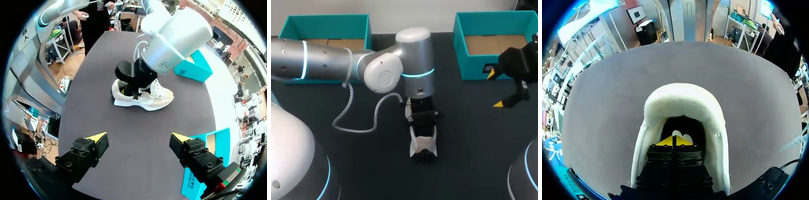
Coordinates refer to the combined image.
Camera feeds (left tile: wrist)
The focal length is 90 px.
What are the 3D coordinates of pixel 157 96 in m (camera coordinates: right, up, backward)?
(0.071, 0.024, -0.347)

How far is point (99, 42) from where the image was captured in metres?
0.573

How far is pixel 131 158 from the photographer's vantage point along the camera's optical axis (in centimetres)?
31.1

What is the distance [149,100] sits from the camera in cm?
36.1

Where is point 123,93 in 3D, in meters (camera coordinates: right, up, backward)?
(-0.065, 0.036, -0.346)

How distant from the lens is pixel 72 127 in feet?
1.002

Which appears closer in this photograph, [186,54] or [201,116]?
[186,54]

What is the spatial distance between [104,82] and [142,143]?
1.157 ft

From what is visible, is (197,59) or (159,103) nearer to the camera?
(159,103)

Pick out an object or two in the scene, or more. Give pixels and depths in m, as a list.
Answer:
- shoe (157, 98): 0.363 m

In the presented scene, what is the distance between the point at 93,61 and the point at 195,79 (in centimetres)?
74.7

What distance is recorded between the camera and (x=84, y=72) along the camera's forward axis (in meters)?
0.428

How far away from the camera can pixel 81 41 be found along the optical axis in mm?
1526

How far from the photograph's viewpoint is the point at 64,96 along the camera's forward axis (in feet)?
2.052

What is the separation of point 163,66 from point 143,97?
16.2 cm

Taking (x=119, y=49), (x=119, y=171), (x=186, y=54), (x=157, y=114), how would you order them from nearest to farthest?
(x=186, y=54) < (x=119, y=171) < (x=157, y=114) < (x=119, y=49)

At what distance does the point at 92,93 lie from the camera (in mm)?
390

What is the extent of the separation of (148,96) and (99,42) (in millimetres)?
675
